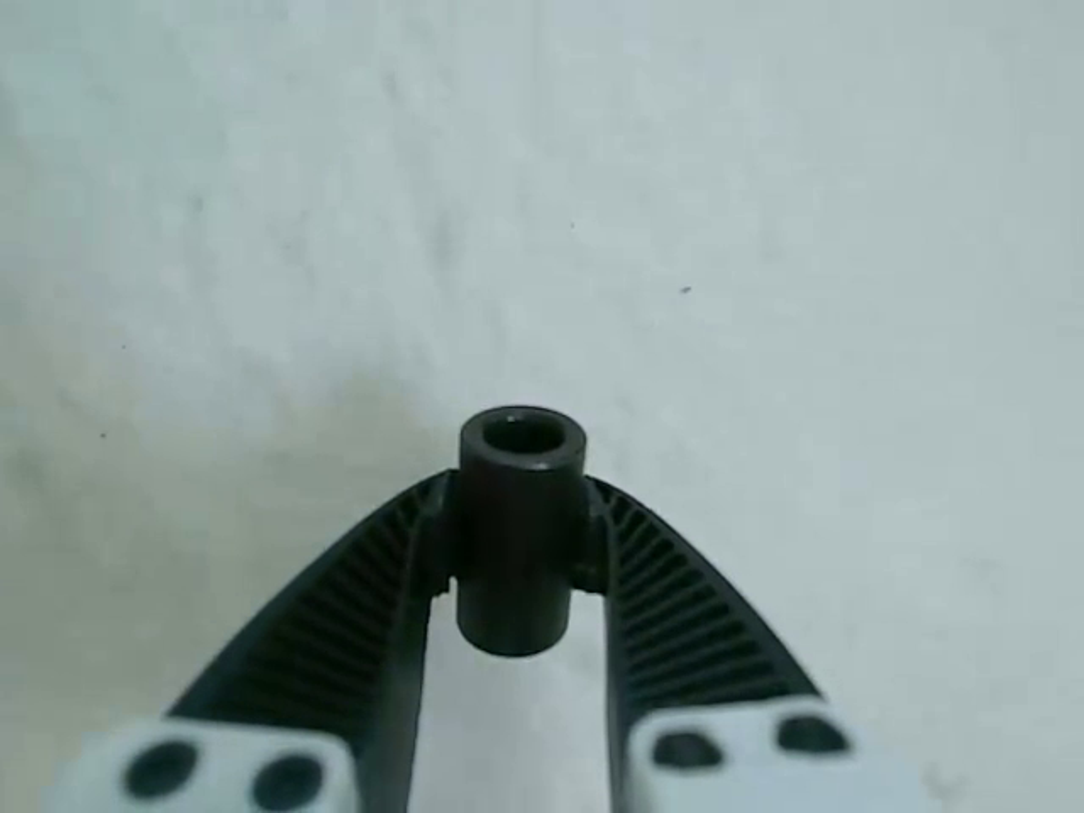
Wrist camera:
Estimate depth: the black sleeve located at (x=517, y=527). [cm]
11.6 cm
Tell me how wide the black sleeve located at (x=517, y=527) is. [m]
0.022 m
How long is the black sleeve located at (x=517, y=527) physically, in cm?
4.1 cm
